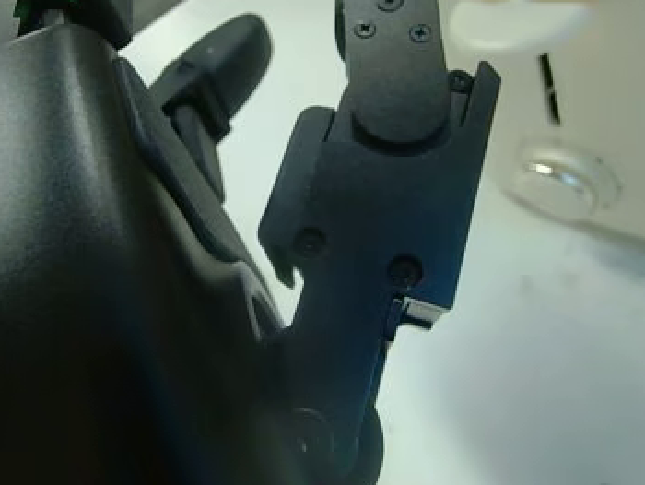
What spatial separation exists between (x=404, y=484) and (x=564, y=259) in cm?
10.7

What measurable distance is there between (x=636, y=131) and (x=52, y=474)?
0.173 m

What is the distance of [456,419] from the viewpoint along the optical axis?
217 mm

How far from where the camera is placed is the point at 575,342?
0.699 feet

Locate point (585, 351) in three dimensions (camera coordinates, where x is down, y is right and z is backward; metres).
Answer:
(0.038, 0.095, -0.210)

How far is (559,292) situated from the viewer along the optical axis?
0.225 m

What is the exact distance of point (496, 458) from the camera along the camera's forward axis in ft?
0.672

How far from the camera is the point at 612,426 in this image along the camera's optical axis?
195mm

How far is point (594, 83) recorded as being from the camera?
158 mm

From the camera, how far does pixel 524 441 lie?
0.671 feet

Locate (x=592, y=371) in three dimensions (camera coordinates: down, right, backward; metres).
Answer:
(0.044, 0.095, -0.206)

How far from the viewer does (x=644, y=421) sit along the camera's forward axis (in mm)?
192

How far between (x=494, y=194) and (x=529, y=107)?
0.079 meters

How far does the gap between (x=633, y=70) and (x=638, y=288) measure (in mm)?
96

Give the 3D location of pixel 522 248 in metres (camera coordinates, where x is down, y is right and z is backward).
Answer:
(0.002, 0.085, -0.240)

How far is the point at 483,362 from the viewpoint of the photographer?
22.3 centimetres
